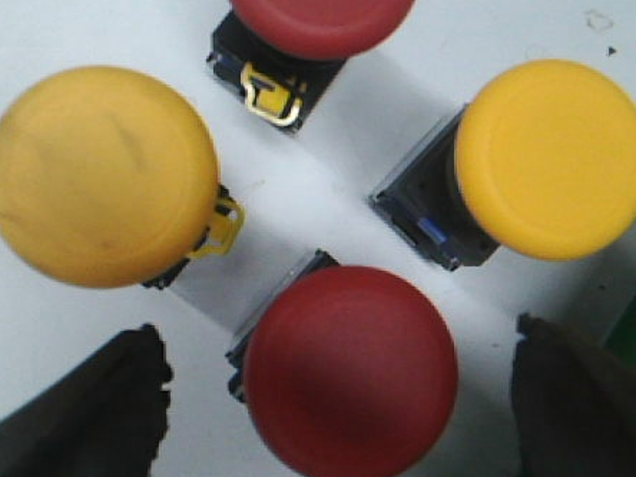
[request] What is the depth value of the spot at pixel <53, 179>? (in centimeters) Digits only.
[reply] 11.8
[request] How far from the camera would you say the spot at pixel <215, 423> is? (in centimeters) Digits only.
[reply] 19.5
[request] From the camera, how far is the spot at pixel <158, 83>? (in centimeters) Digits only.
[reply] 12.3
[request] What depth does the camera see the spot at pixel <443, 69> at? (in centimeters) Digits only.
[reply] 20.7
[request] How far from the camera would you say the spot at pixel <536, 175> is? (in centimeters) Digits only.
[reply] 12.9
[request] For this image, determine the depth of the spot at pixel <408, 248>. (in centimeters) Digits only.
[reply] 20.4
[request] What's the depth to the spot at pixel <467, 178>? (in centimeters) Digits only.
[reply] 13.0
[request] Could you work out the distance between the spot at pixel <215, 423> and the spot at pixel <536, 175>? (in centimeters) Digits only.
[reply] 11.3
